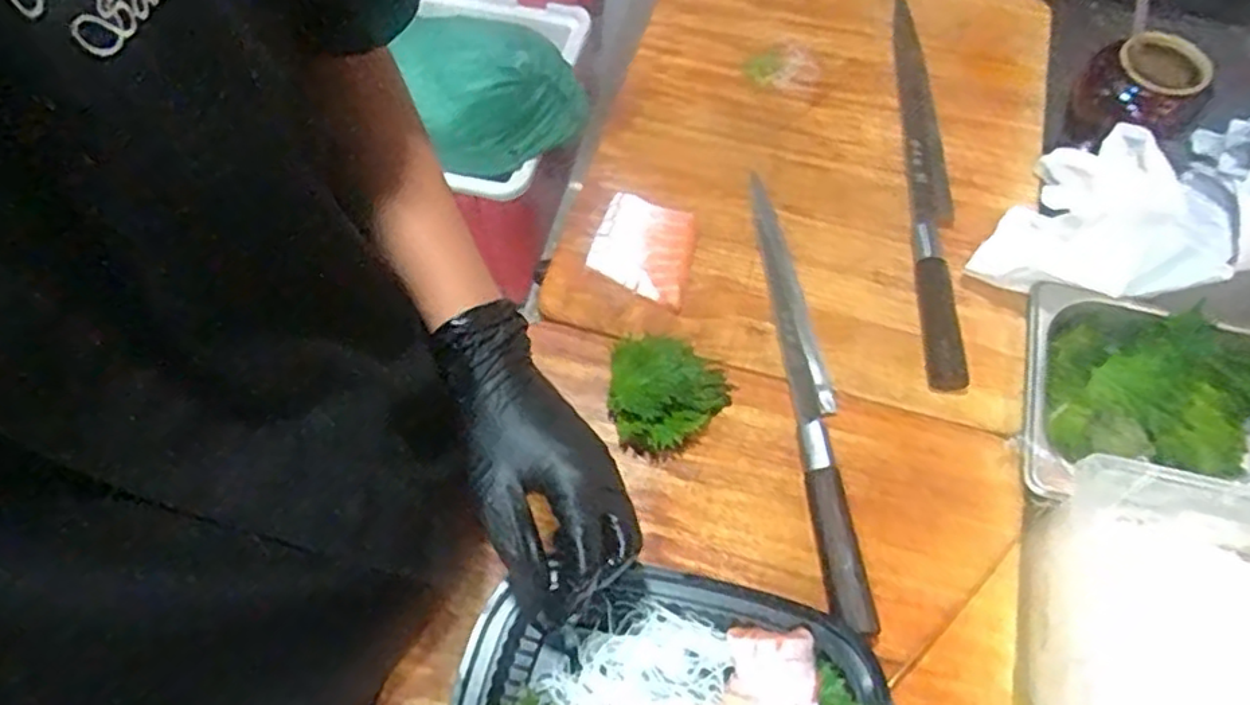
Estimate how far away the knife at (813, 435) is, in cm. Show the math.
Opposite edges: (766, 191), (855, 633)
Real size parallel to the image plane: about 33.4 cm
Apparent size = sqrt((855 - 766)^2 + (633 - 191)^2) = 451 px
Focal length: about 760 px
Depth = focal length * real size / apparent size = 760 * 33.4 / 451 = 56.3 cm
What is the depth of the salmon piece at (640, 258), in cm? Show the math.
Opposite edges: (594, 234), (690, 266)
Real size parallel to the image plane: about 8.3 cm
Apparent size = sqrt((690 - 594)^2 + (266 - 234)^2) = 101 px
Depth = focal length * real size / apparent size = 760 * 8.3 / 101 = 62.5 cm
